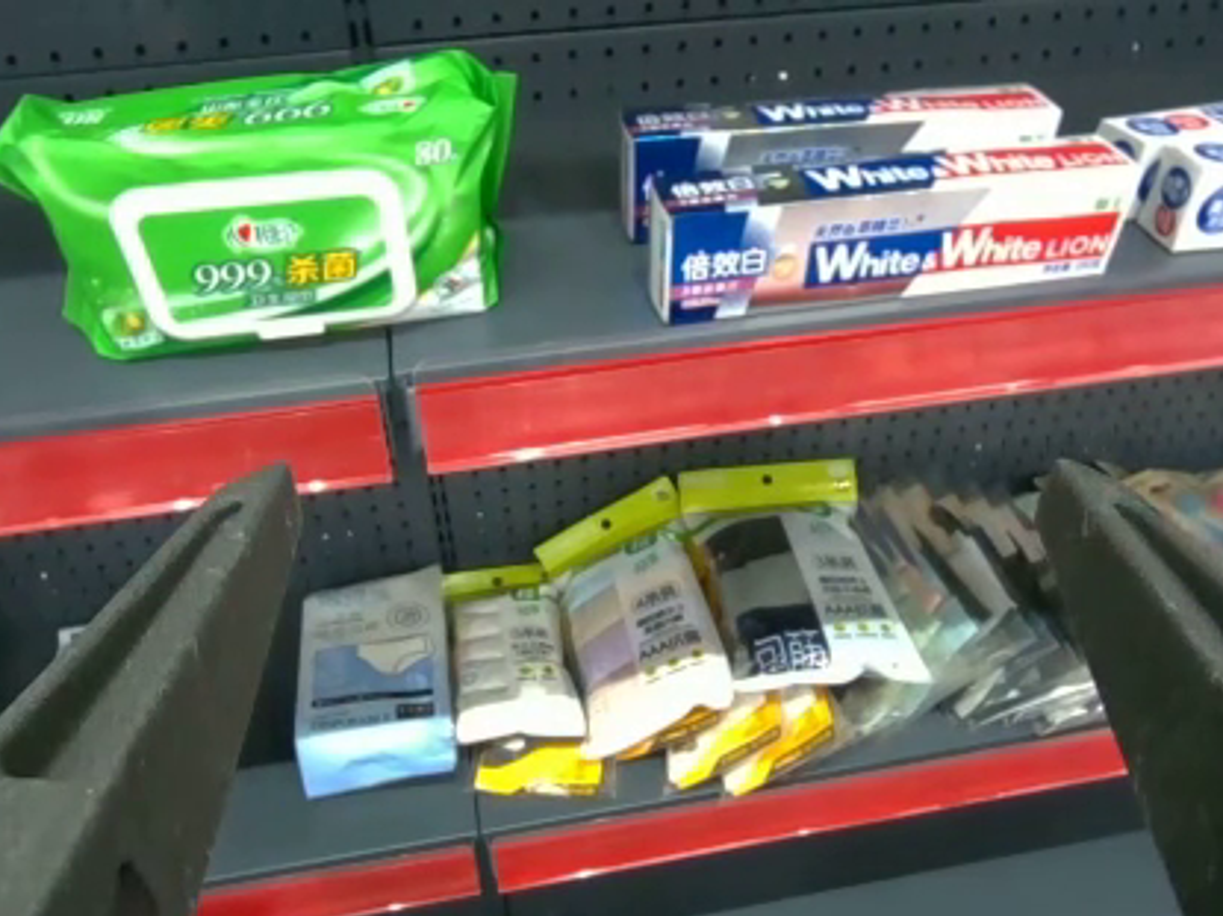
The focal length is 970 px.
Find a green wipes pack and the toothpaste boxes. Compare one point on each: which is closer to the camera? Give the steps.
Green wipes pack: pixel (254, 201), depth ≈ 38.3 cm
Toothpaste boxes: pixel (917, 251), depth ≈ 43.3 cm
Compare the depths: 38.3 < 43.3
Answer: green wipes pack
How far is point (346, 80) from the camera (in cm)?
41.0
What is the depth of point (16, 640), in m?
0.808
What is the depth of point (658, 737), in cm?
70.9
